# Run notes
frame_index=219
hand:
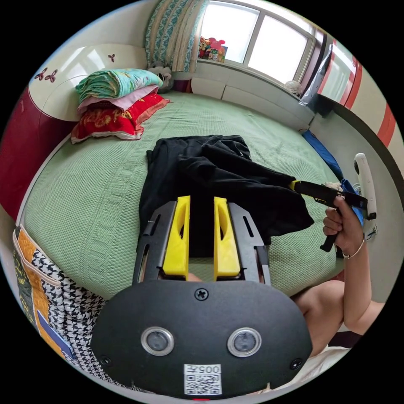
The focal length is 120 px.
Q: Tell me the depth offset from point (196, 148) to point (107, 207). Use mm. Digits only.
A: -89
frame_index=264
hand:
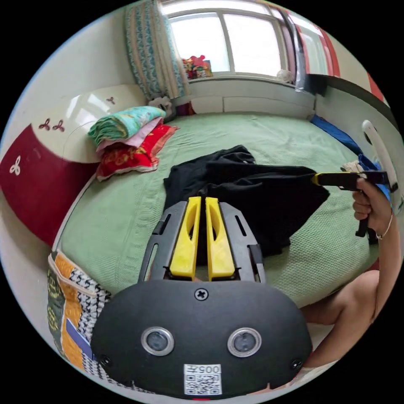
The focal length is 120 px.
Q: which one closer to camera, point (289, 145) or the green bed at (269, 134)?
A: point (289, 145)
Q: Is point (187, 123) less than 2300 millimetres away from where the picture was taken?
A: Yes.
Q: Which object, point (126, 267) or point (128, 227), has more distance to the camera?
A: point (128, 227)
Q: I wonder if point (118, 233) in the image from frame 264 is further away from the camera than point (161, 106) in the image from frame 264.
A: No.
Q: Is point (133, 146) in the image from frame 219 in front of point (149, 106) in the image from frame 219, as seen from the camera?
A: Yes.
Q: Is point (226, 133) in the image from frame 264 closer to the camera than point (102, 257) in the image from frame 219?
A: No.
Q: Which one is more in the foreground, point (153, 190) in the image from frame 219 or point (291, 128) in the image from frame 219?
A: point (153, 190) in the image from frame 219
